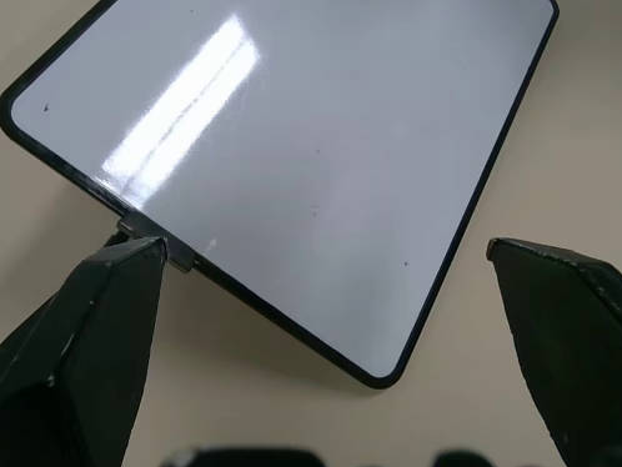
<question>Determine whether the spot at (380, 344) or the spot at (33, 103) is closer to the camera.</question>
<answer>spot at (33, 103)</answer>
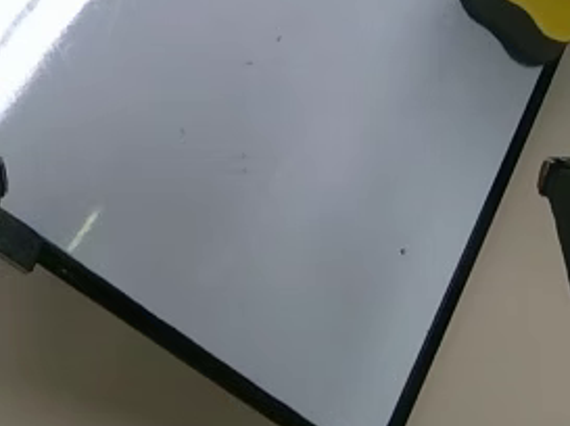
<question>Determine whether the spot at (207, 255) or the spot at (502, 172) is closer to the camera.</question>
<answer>spot at (207, 255)</answer>
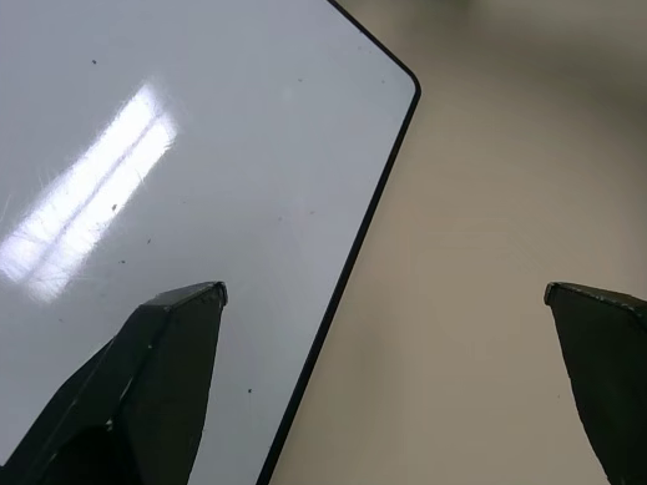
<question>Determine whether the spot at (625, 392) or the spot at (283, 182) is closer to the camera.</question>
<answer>spot at (625, 392)</answer>
